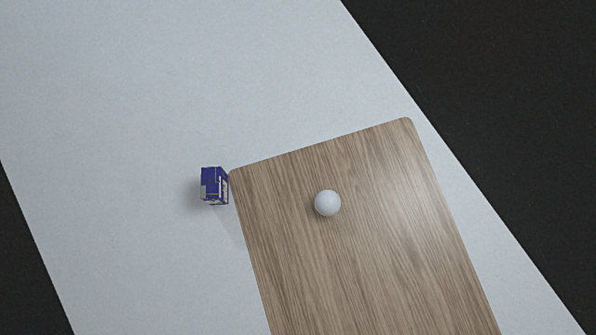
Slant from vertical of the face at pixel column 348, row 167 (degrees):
90 deg
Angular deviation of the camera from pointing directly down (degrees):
14 deg
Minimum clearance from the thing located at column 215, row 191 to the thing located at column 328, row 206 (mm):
133 mm
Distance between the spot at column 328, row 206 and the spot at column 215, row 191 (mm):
162 mm
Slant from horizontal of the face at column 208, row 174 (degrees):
0 deg
